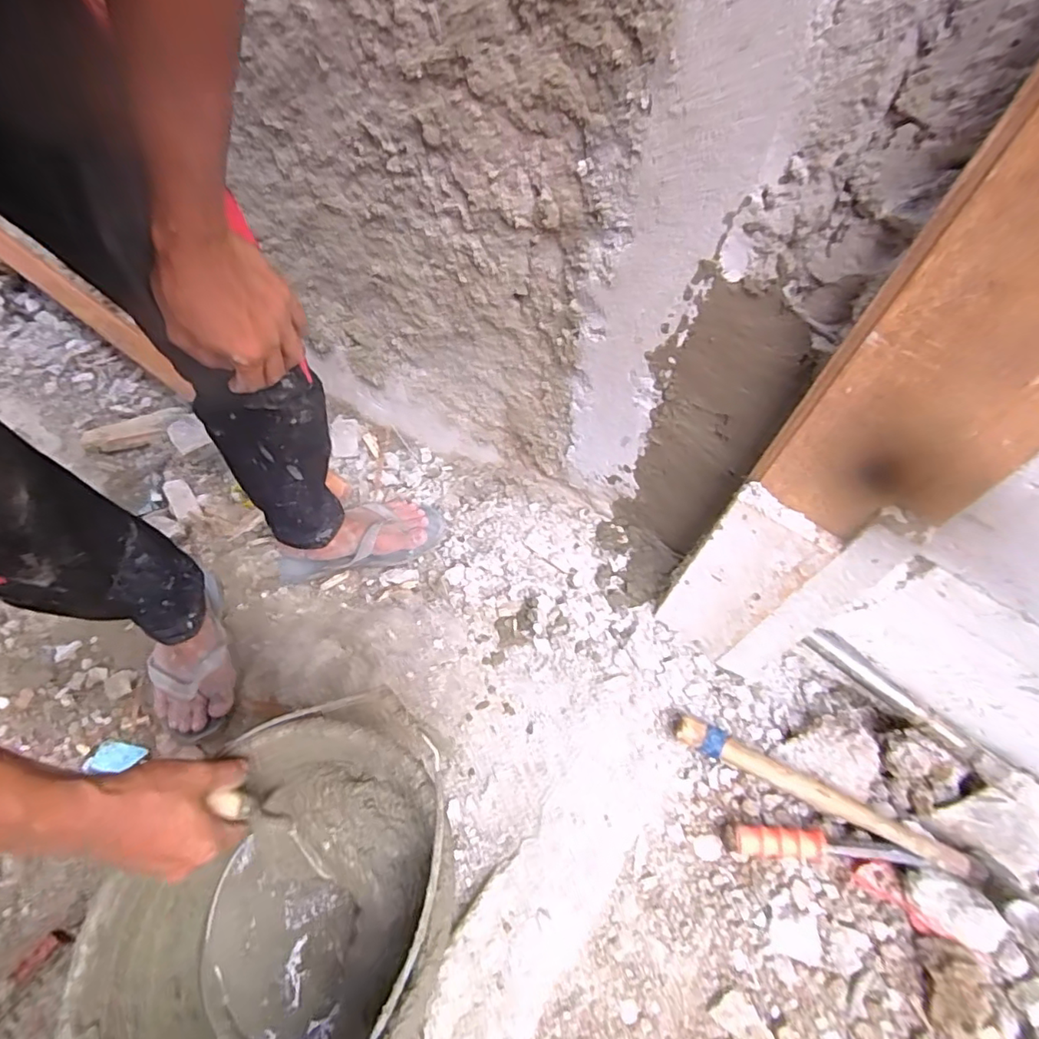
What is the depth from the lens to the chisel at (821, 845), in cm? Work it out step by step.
Opposite edges: (726, 845), (923, 859)
Actual span across the line of sight ≈ 21.0 cm
Span in pixels = √((923 − 726)² + (859 − 845)²) = 197 px
Focal length ≈ 560 px
Distance from the camera = focal length × actual span / span in pixels = 560 × 21.0 / 197 = 59.7 cm
